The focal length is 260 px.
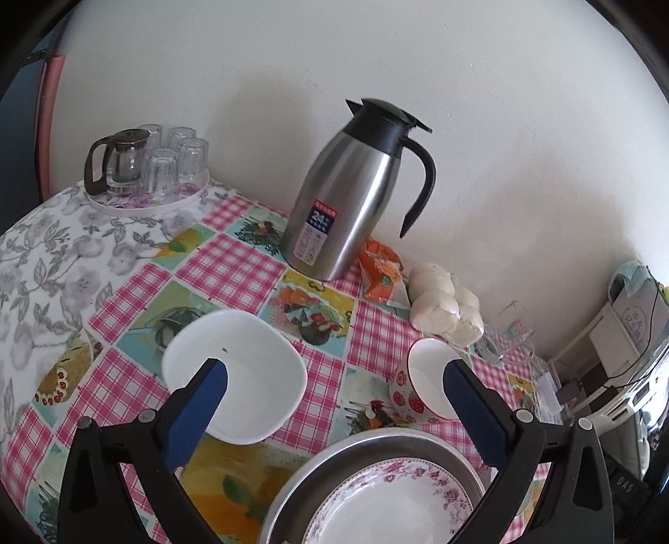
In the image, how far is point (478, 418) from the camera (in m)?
0.072

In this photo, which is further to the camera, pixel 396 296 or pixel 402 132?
pixel 396 296

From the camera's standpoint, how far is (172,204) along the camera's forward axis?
1.156 feet

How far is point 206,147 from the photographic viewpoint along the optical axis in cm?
38.6

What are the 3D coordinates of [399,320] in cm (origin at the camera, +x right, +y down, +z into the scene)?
(10.9, 5.4, 41.0)

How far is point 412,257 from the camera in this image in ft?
1.727

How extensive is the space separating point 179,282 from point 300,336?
0.168 meters

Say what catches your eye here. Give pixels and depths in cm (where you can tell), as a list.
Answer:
- steel thermos jug (351, 197): 31.5 cm
- strawberry-patterned bowl (420, 387)
- floral plate (393, 506)
- squarish white bowl (247, 377): 24.0 cm
- metal basin (335, 465): 16.1 cm

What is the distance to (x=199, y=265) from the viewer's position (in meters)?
0.310

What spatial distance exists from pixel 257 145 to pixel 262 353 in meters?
0.416

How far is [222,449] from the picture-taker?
0.181m

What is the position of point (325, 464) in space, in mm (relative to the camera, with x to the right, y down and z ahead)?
(-6, 132, 159)

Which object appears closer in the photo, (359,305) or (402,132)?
(402,132)

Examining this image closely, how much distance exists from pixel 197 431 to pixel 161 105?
0.695 meters

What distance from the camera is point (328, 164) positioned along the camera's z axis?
0.996ft

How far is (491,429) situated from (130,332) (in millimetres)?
305

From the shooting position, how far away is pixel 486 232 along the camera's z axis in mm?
459

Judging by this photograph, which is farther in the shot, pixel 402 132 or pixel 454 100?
pixel 454 100
